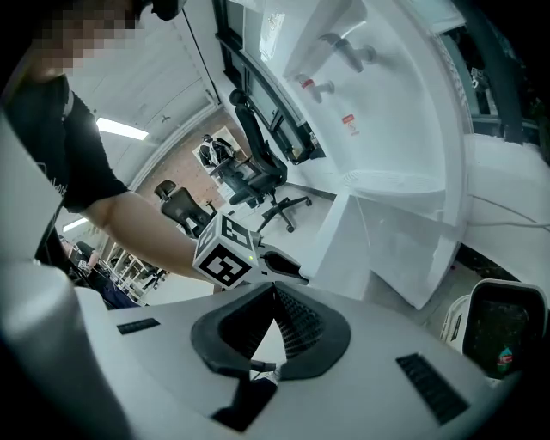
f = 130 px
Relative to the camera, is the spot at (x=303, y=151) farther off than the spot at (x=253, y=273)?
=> yep
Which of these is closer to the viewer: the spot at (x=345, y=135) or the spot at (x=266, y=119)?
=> the spot at (x=345, y=135)
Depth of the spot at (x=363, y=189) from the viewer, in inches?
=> 8.6 inches
